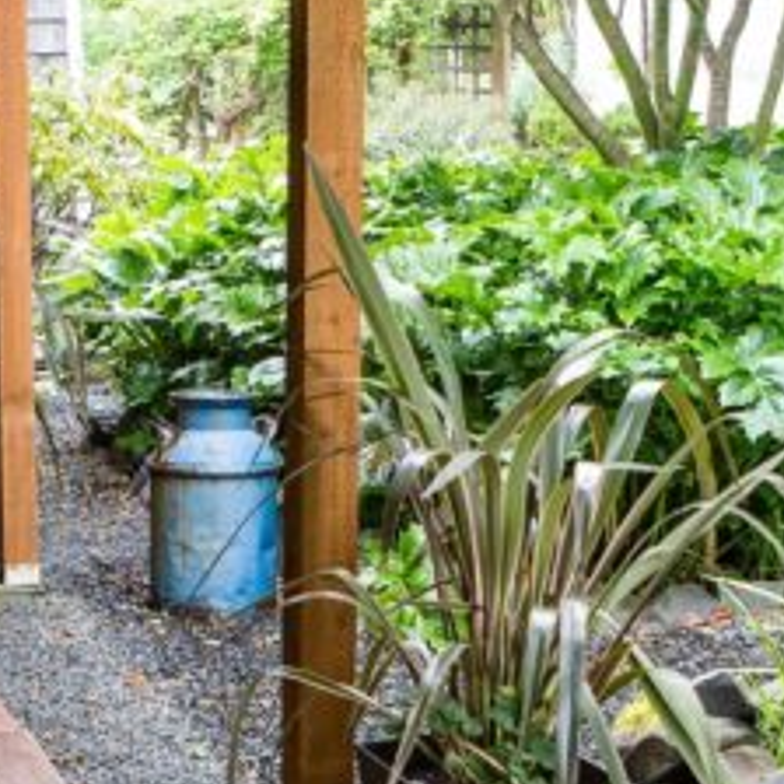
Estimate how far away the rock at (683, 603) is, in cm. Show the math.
Edges: (647, 619), (725, 608)
True span ≈ 17.6 cm
Apparent span = √((725 - 647)² + (619 - 608)²) = 79 px
Focal length ≈ 2260 px
Depth = focal length × true span / apparent span = 2260 × 17.6 / 79 = 503.5 cm
